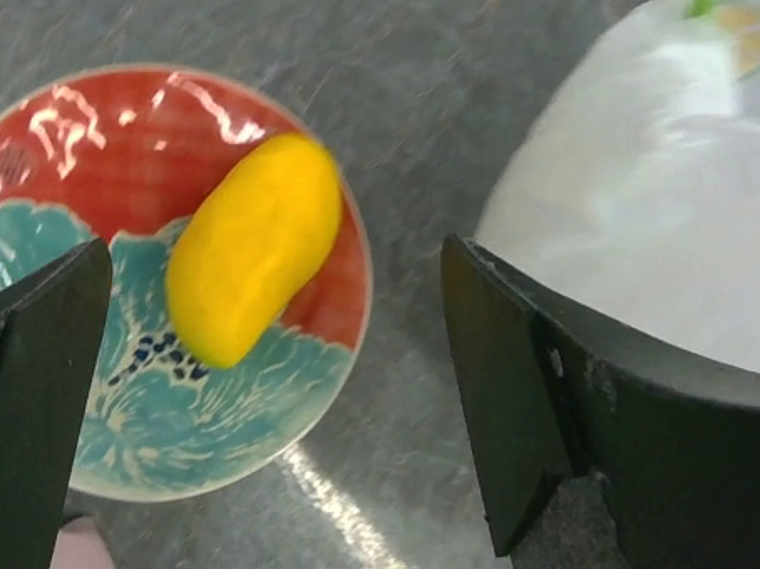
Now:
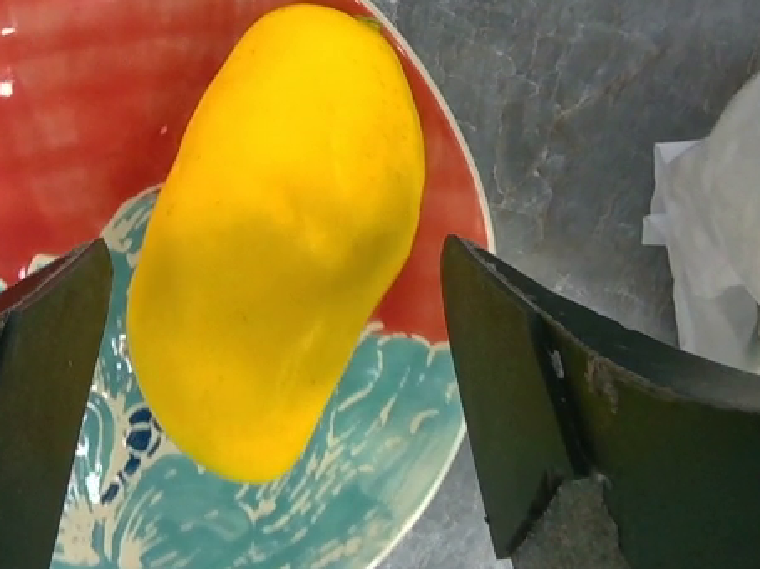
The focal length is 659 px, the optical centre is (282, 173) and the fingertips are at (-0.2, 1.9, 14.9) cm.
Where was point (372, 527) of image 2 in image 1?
[269, 441]
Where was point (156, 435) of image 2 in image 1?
[152, 355]
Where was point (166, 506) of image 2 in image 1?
[145, 399]
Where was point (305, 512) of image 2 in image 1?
[229, 426]
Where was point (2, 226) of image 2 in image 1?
[107, 211]
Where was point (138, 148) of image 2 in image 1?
[190, 194]
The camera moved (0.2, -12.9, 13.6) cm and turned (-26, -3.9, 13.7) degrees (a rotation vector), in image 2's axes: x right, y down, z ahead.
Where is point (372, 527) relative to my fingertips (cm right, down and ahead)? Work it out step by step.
Match in image 1: (269, 441)
Lens distortion: small
Without the rotation = (269, 441) rotated by (26, 3.9, -13.7) degrees = (339, 122)
Parallax in y = 122 − 527 = -405 px
Pixels from centre = 122 − 173 = -51 px
Depth = (focal length × move down − pixels from centre × move ahead) ÷ parallax = (659 × (-12.9) − (-51) × 13.6) ÷ (-405) = (-8501.1 − (-693.6)) ÷ (-405) = -7807.5 ÷ (-405) = 19.3 cm
Right of the camera = (x − centre x) × depth ÷ focal length = (372 − 282) × 19.3 ÷ 659 = 2.6 cm
Down from the camera = (y − centre y) × depth ÷ focal length = (527 − 173) × 19.3 ÷ 659 = 10.4 cm
From the fingertips = (right, down, depth) − fingertips = (2.6, 10.4, 19.3) − (-0.2, 1.9, 14.9) = (2.8, 8.5, 4.4) cm
Between the fingers? no
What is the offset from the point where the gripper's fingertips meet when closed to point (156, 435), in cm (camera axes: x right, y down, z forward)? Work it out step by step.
Match in image 1: (152, 355)
Lens distortion: small
Without the rotation = (152, 355) rotated by (26, 3.9, -13.7) degrees = (211, 72)
Parallax in y = 72 − 435 = -363 px
Pixels from centre = 72 − 173 = -101 px
Depth = (focal length × move down − pixels from centre × move ahead) ÷ parallax = (659 × (-12.9) − (-101) × 13.6) ÷ (-363) = (-8501.1 − (-1373.6)) ÷ (-363) = -7127.5 ÷ (-363) = 19.6 cm
Right of the camera = (x − centre x) × depth ÷ focal length = (156 − 282) × 19.6 ÷ 659 = -3.7 cm
Down from the camera = (y − centre y) × depth ÷ focal length = (435 − 173) × 19.6 ÷ 659 = 7.8 cm
From the fingertips = (right, down, depth) − fingertips = (-3.7, 7.8, 19.6) − (-0.2, 1.9, 14.9) = (-3.5, 5.9, 4.7) cm
Between the fingers? no
